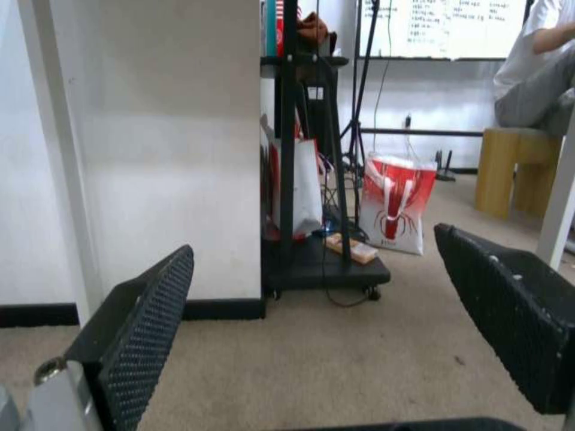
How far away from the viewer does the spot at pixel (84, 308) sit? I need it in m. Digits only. 0.712
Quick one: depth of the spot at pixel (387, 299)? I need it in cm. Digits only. 97.4
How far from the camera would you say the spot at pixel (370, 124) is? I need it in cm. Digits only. 287.1
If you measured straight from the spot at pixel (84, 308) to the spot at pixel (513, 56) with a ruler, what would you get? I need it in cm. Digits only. 229.0
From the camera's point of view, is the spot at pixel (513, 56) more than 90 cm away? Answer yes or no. yes
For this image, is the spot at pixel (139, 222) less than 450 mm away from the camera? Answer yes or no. no
